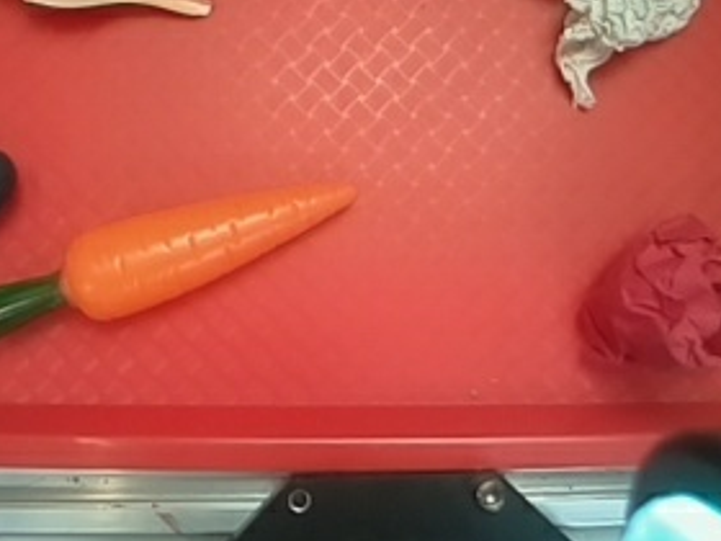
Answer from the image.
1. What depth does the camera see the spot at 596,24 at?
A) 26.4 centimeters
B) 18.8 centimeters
A
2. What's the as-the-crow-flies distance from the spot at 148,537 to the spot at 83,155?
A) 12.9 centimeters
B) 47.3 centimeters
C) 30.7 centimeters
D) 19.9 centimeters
A
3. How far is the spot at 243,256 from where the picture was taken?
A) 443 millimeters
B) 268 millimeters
B
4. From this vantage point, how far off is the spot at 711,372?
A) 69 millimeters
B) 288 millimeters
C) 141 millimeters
B
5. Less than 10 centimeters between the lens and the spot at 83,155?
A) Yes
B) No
B
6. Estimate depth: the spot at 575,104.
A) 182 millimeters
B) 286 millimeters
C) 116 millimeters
B
